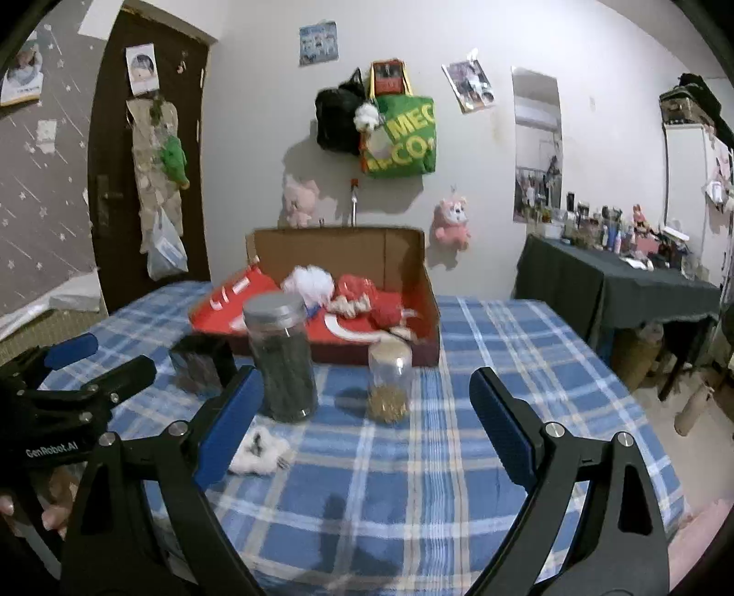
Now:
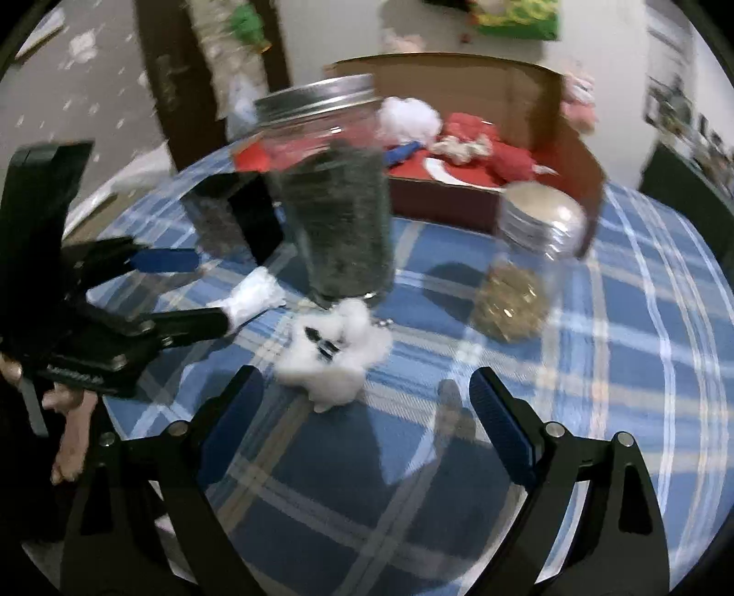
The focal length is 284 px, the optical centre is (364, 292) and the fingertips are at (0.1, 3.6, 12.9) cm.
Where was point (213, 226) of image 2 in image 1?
[194, 372]
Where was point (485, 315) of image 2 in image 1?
[373, 412]
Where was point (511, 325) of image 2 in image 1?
[387, 415]
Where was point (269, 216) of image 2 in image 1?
[230, 363]
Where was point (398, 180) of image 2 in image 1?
[313, 343]
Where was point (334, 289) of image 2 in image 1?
[286, 411]
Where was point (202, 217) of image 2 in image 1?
[186, 366]
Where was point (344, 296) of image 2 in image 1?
[292, 414]
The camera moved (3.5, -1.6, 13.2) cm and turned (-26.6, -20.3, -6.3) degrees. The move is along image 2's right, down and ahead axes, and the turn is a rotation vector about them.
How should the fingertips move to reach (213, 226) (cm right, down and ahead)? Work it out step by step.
Match in image 1: (194, 372)
Lens distortion: too large to triangulate
Depth by eye: about 19.7 cm
Right of the camera: about -12.0 cm
Down from the camera: about -5.2 cm
Offset = (right, down, depth) - fingertips = (-12.0, -5.2, 19.7) - (0.1, 3.6, 12.9) = (-12.1, -8.8, 6.8) cm
If I closed now, would that point be between the fingertips? no
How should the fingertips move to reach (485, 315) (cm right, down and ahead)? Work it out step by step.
Match in image 1: (373, 412)
Lens distortion: too large to triangulate
Depth by eye: about 14.8 cm
Right of the camera: about 6.7 cm
Down from the camera: about 1.3 cm
Offset = (right, down, depth) - fingertips = (6.7, 1.3, 14.8) - (0.1, 3.6, 12.9) = (6.6, -2.3, 1.9) cm
If I closed now, would that point be between the fingertips? no
